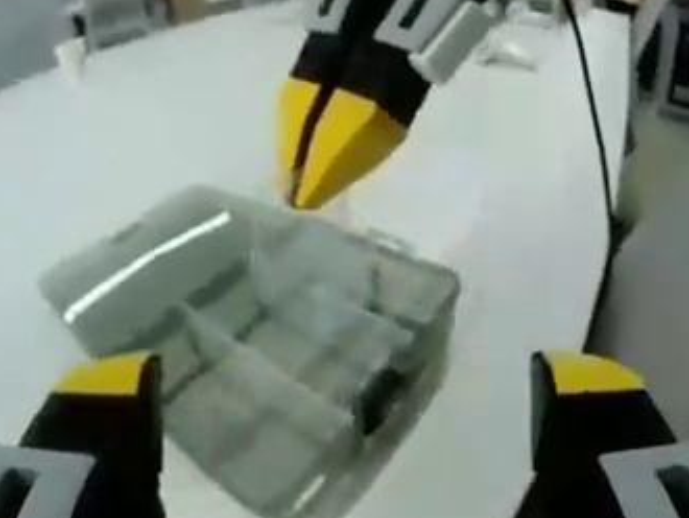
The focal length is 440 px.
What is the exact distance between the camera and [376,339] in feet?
0.704

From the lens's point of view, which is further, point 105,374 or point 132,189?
point 132,189

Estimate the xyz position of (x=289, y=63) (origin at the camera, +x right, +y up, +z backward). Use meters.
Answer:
(-0.099, 0.343, -0.728)

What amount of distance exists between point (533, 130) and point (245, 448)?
46.4 cm

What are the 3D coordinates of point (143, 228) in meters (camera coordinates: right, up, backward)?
(-0.156, 0.018, -0.320)

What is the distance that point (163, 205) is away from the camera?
33.7cm

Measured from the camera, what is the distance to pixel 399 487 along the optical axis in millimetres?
199

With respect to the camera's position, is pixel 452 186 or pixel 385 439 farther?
pixel 452 186

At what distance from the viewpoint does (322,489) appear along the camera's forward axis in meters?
0.198

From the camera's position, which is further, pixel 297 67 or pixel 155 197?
pixel 155 197

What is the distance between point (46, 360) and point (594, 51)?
1.082 meters

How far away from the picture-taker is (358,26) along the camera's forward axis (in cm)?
16.0

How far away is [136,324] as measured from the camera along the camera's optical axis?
0.243 metres

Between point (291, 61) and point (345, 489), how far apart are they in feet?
2.356

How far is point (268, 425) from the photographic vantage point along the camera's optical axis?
228 millimetres

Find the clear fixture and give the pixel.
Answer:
[249,339]

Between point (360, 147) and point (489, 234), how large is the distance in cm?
22.0

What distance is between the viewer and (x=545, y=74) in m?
0.661
